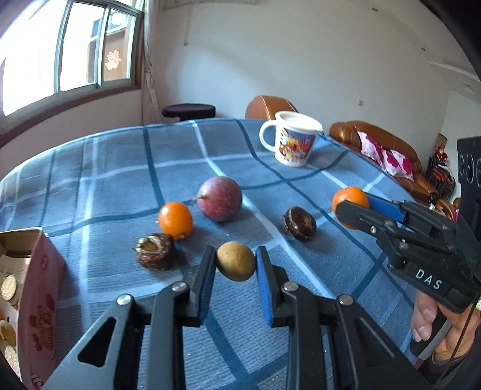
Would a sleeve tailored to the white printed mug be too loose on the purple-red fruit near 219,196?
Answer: Yes
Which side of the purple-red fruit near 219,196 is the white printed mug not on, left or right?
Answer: Left
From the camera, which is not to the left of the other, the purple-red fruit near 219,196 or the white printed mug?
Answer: The white printed mug
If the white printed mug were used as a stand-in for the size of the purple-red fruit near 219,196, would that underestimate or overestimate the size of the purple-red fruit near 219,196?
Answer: Overestimate
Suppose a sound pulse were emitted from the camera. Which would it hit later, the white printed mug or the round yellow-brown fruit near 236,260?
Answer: The white printed mug
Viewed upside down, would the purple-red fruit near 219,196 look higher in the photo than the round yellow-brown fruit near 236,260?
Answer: No
